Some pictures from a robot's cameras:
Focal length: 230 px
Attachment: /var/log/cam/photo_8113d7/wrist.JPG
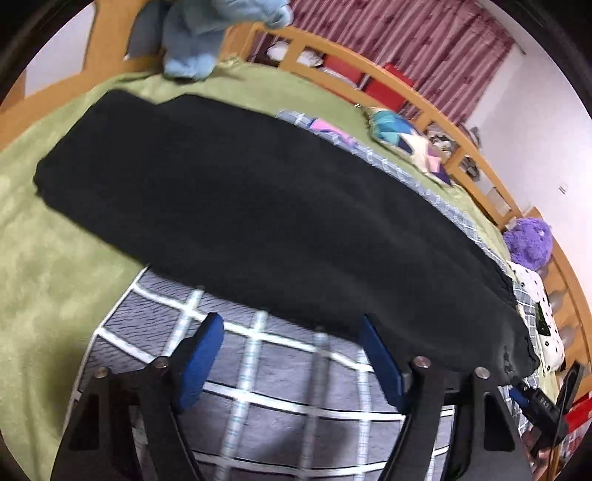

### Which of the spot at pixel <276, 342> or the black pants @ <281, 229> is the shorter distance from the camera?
the spot at pixel <276, 342>

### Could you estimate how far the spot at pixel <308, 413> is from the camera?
approx. 110 millimeters

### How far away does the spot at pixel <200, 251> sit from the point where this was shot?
approx. 139 millimeters

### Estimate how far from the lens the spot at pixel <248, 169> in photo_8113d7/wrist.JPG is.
approx. 186 millimeters

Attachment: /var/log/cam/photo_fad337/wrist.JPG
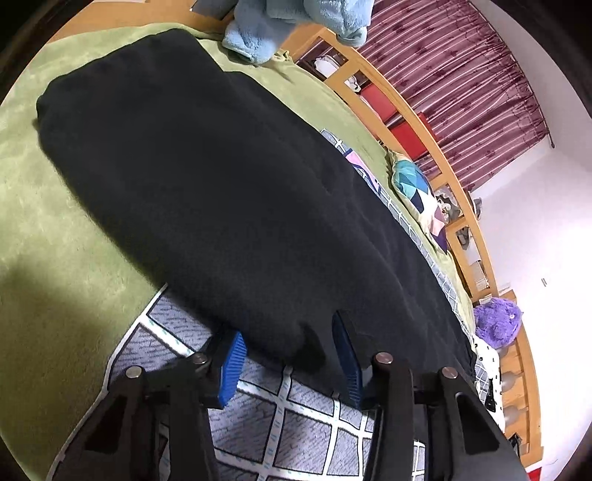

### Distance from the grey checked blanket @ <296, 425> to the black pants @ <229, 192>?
approx. 129 millimeters

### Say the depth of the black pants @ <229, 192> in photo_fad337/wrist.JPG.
approx. 114 millimeters

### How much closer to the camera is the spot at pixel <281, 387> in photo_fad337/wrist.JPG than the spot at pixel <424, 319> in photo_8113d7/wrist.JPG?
83 millimeters

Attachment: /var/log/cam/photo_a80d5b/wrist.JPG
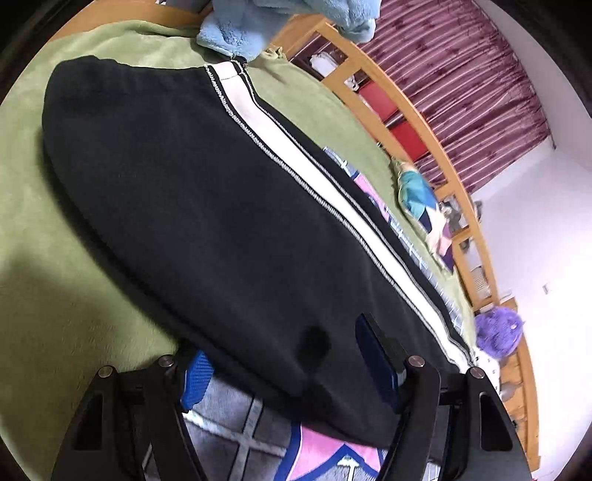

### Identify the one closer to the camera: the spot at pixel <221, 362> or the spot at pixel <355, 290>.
the spot at pixel <221, 362>

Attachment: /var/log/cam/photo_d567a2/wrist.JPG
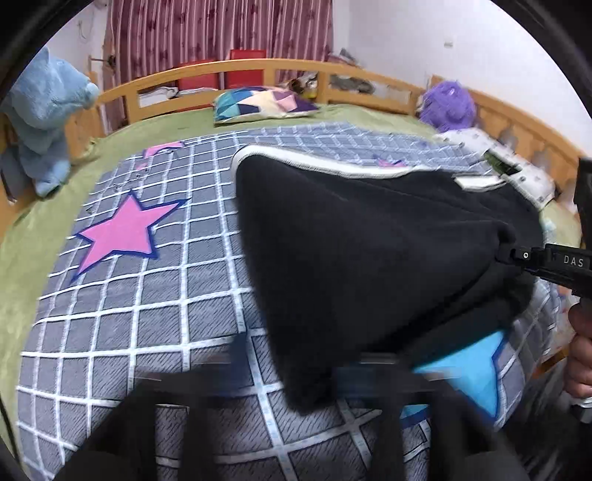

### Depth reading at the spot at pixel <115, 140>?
approx. 615 millimeters

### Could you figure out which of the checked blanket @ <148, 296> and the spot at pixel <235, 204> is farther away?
the spot at pixel <235, 204>

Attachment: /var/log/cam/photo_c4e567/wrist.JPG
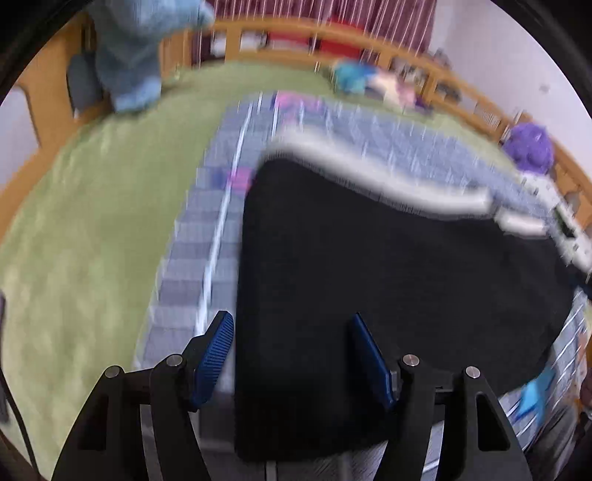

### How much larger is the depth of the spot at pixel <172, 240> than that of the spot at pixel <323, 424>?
approx. 79 millimeters

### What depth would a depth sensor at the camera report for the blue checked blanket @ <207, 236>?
approx. 177 millimeters

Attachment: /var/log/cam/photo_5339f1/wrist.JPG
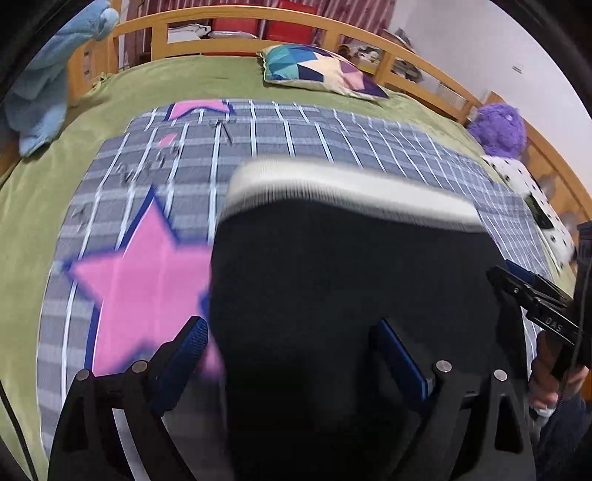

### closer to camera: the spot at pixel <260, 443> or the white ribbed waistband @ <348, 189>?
the spot at pixel <260, 443>

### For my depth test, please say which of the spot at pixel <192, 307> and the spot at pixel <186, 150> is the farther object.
the spot at pixel <186, 150>

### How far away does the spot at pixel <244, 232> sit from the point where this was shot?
approx. 129 millimeters

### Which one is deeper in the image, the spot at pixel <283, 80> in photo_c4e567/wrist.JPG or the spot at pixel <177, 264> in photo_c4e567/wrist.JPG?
the spot at pixel <283, 80> in photo_c4e567/wrist.JPG

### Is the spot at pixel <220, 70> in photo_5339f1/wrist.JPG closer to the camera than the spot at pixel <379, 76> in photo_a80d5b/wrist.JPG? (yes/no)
yes

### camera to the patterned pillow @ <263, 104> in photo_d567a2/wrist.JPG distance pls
approx. 642 millimeters

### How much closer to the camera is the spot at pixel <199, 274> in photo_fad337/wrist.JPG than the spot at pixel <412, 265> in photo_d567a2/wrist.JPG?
56 millimeters

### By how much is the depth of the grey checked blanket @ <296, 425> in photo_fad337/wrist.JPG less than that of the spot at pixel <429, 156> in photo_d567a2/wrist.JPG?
400 millimeters

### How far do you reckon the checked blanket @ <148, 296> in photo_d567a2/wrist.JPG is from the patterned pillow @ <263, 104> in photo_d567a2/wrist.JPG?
approx. 732 millimeters

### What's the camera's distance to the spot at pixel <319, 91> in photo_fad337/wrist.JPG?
approx. 649 millimeters

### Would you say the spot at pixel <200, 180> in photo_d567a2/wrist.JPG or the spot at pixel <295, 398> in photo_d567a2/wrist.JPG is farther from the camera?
the spot at pixel <200, 180> in photo_d567a2/wrist.JPG

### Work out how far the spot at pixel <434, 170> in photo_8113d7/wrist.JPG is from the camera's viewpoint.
approx. 656 millimeters

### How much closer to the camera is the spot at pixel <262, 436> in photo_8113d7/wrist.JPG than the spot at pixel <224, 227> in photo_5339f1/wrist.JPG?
44 millimeters

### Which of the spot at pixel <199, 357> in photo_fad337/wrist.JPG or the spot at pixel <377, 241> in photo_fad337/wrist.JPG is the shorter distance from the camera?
the spot at pixel <199, 357> in photo_fad337/wrist.JPG

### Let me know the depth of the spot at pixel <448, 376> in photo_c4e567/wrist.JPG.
approx. 62 millimeters

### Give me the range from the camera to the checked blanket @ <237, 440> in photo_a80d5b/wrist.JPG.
approx. 72 millimeters

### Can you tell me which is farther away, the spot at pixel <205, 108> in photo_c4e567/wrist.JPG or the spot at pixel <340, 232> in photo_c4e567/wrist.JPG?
the spot at pixel <205, 108> in photo_c4e567/wrist.JPG

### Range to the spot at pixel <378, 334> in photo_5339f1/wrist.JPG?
approx. 105 millimeters

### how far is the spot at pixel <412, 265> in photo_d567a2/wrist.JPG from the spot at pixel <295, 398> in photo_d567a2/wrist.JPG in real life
approx. 119 millimeters

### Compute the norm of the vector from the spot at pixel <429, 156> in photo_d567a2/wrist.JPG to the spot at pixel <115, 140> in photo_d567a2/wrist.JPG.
approx. 1103 millimeters

